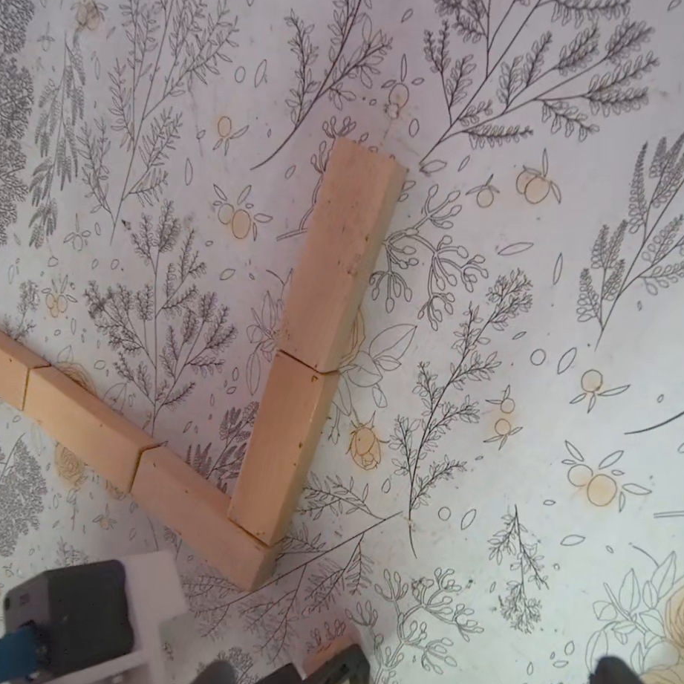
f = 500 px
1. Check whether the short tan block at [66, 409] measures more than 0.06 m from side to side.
no
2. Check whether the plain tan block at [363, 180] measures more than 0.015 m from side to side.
yes
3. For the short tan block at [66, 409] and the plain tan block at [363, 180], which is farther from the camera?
the short tan block
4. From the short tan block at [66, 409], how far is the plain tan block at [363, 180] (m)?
0.218 m
